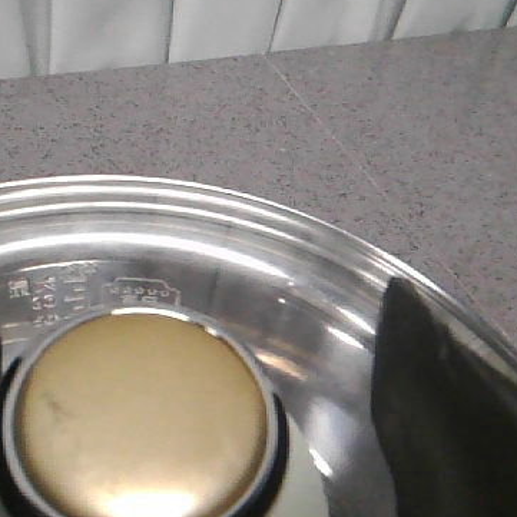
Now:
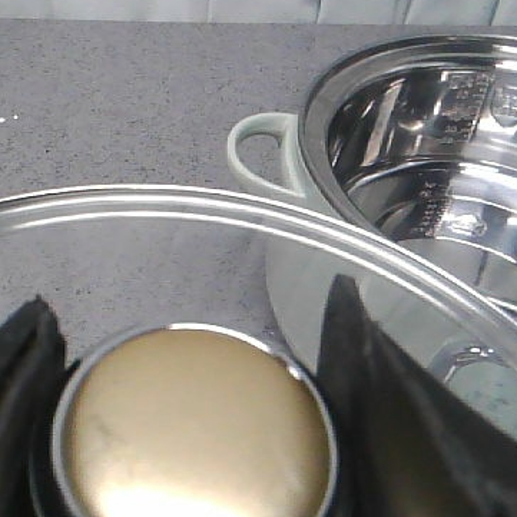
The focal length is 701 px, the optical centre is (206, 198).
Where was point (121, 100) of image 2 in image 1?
out of view
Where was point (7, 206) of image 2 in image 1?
moved
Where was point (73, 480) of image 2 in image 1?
moved
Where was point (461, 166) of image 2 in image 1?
hidden
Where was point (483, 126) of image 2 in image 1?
hidden
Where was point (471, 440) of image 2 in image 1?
on the gripper
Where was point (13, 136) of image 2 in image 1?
out of view
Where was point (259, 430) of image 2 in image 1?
moved
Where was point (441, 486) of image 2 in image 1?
on the gripper
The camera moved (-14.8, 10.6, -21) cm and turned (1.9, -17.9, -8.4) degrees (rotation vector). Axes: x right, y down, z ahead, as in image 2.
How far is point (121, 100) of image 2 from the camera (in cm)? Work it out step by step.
Match in image 1: out of view, so can't triangulate
Depth by eye ~ 62.0 cm
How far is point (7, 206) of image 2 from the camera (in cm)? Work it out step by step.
Match in image 1: it moved, so can't triangulate
Depth by eye ~ 19.2 cm
